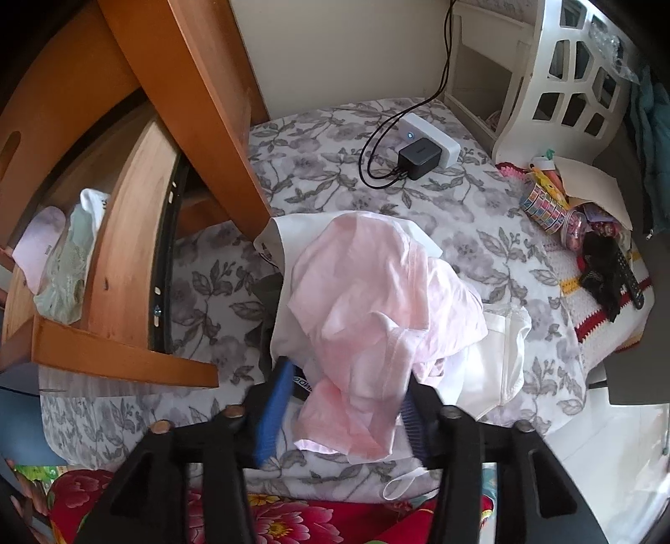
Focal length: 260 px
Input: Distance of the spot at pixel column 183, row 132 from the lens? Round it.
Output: From where the picture was taken, the spot at pixel column 183, row 132 is about 6 in away.
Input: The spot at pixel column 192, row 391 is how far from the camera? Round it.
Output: The spot at pixel column 192, row 391 lies at roughly 11 in from the camera.
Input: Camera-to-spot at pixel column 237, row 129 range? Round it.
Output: The camera depth at the spot at pixel column 237, row 129 is 11 in.
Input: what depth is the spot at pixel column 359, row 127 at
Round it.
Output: The camera sees the spot at pixel column 359, row 127 at a depth of 17 in.
